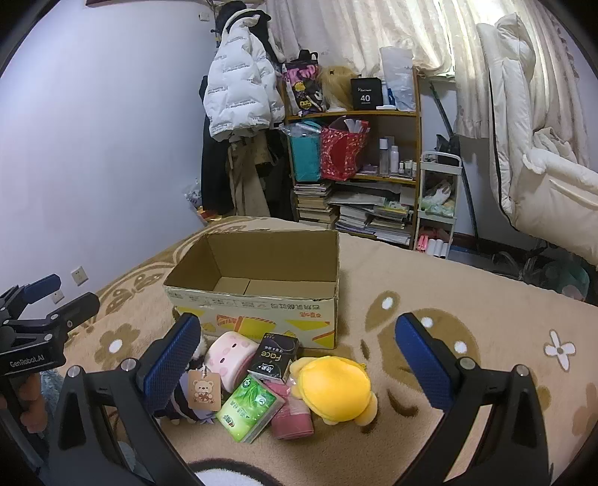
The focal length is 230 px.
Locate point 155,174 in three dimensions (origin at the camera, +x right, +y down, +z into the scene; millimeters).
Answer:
(-852, -439, 1139)

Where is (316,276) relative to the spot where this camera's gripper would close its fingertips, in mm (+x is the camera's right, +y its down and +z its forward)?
(32, 15, 283)

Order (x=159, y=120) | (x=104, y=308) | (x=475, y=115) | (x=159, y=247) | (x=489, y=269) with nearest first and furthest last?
(x=104, y=308) → (x=475, y=115) → (x=489, y=269) → (x=159, y=120) → (x=159, y=247)

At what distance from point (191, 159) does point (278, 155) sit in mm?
563

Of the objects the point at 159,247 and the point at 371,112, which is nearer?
the point at 371,112

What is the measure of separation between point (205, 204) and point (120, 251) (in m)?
0.60

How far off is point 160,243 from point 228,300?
4.196 feet

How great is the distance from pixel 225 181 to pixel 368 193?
0.79 m

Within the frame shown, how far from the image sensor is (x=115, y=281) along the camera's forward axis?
51.2 centimetres

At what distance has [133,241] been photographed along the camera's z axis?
1.12m

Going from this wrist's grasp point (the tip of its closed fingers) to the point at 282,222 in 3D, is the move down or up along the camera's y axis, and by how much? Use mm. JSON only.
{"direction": "up", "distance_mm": 116}

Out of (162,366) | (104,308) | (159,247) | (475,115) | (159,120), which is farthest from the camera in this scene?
(159,247)

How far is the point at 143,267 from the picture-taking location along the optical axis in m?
0.57

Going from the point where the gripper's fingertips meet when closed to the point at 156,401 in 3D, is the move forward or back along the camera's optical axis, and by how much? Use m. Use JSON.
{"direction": "back", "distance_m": 0.073}

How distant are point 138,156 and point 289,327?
52.39 inches

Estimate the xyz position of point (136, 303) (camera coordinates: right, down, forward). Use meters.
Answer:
(-0.364, 0.123, 0.416)

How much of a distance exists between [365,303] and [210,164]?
3.761 feet

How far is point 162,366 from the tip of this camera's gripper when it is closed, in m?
0.08

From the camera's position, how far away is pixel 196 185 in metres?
1.32

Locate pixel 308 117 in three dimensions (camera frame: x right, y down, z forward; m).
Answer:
(0.051, -0.670, 1.053)

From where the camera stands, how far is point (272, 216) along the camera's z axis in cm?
147.6

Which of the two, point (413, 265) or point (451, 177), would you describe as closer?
point (413, 265)

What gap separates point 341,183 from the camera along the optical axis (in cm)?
120.1

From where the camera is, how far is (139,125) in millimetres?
960

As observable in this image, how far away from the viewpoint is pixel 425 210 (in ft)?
3.06

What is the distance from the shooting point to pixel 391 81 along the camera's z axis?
77.7 centimetres

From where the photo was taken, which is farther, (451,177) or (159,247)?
(159,247)
